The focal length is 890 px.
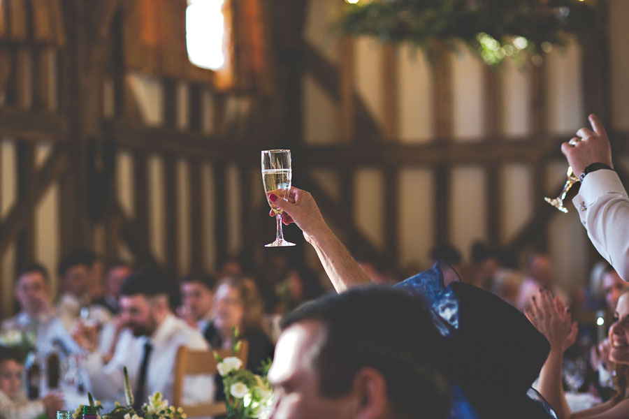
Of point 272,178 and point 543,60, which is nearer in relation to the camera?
point 272,178

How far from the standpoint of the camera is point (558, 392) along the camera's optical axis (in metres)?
2.76

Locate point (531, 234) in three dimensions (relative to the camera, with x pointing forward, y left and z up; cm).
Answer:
(1098, -268, -31)

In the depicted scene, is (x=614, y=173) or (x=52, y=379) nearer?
(x=614, y=173)

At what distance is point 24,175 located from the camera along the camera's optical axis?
7832 mm

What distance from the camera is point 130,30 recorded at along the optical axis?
8.70 meters

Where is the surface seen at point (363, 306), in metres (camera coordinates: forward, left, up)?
(1.34, -0.07, -0.15)

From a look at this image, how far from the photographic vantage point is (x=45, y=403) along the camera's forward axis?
12.3 feet

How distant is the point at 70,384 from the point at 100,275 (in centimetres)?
313

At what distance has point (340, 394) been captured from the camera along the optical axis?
50.8 inches

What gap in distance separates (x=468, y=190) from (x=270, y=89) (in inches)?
111

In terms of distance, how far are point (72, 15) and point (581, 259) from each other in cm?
659

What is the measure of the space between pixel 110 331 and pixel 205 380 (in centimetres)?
143

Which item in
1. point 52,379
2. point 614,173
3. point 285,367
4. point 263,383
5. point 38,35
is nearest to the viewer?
point 285,367

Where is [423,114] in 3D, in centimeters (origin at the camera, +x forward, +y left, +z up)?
(1161, -143, 124)

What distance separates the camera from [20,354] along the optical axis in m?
4.27

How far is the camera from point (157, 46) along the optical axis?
903 cm

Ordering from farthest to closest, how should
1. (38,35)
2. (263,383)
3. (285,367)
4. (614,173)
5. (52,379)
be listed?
(38,35) → (52,379) → (263,383) → (614,173) → (285,367)

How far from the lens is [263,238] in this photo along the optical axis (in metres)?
11.4

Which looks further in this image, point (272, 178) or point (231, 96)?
point (231, 96)

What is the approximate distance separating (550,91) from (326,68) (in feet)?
9.47

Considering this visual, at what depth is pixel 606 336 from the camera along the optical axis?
11.3ft

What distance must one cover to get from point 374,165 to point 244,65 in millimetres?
2261
